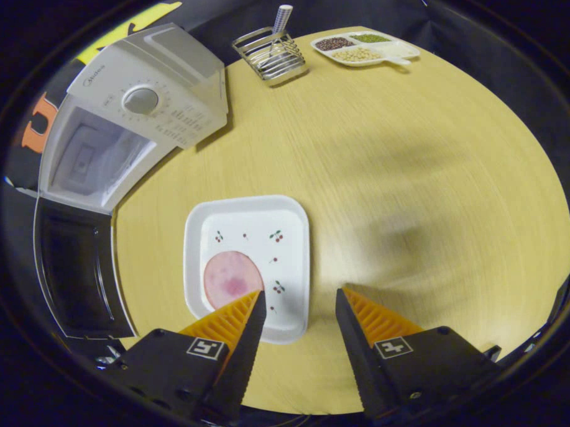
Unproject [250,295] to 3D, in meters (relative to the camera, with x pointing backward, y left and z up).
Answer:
(-0.137, 0.027, -0.070)

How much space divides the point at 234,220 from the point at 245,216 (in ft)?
0.05

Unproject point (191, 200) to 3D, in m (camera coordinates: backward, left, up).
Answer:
(-0.249, 0.126, 0.020)

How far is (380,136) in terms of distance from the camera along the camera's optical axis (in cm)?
16.9

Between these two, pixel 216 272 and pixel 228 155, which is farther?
pixel 228 155

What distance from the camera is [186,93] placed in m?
0.16

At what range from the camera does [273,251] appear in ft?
0.60

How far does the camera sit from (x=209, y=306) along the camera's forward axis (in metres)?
0.20

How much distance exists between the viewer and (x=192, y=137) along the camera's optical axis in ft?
0.77

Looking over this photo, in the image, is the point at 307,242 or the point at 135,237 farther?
the point at 135,237

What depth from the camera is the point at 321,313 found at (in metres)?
0.16

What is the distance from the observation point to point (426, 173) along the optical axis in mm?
145

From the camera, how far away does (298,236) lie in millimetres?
177

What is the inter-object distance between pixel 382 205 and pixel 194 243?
0.677 feet

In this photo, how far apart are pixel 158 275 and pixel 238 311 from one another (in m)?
0.22

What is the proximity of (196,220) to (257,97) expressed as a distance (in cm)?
21.6

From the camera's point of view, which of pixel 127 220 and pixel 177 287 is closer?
pixel 177 287

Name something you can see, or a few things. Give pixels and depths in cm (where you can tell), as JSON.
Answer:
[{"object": "wire rack", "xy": [270, 53]}, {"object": "divided dish", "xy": [363, 48]}, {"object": "white square plate", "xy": [267, 229], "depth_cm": 19.0}, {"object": "wooden table", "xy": [391, 174], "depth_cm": 15.8}]
